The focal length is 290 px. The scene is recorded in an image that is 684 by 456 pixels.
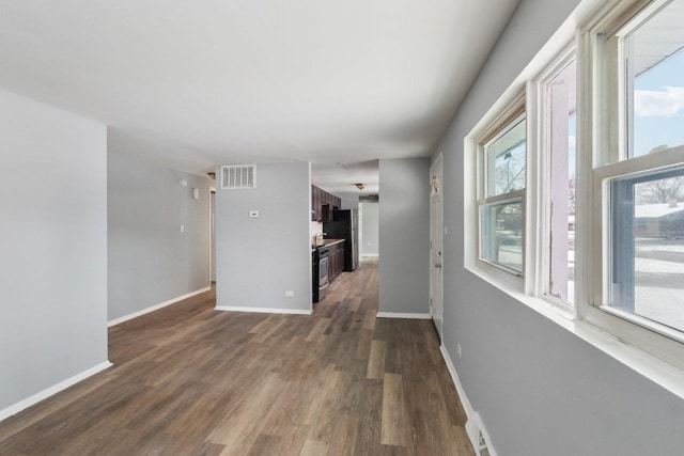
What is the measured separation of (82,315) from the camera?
102 inches

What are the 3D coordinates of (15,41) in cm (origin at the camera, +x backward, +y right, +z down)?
(-154, -173, -99)

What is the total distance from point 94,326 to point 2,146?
161 centimetres

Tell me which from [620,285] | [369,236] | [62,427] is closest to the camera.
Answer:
[620,285]

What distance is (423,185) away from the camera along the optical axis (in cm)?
416

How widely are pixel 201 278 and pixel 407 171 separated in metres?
4.47

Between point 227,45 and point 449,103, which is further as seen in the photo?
point 449,103

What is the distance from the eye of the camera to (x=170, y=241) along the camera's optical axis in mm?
4996

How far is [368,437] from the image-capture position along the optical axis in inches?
73.7

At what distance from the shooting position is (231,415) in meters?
2.10

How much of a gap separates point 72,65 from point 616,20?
264 cm

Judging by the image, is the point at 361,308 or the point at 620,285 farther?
the point at 361,308

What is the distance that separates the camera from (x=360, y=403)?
2.23 meters

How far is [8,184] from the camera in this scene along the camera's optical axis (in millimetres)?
2105

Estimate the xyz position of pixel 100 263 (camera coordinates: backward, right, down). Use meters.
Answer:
(-2.74, -2.27, 0.33)

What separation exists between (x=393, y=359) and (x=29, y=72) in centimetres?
358

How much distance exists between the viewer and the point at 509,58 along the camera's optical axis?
1.41 metres

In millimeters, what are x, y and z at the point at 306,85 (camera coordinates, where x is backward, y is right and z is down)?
(-2029, -249, -990)

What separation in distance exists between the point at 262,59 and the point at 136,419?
2564 millimetres

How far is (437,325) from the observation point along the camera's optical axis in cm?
360

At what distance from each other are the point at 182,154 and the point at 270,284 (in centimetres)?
224

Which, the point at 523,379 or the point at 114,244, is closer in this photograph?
the point at 523,379

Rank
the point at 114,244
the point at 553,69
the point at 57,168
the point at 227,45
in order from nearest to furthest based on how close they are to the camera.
the point at 553,69, the point at 227,45, the point at 57,168, the point at 114,244
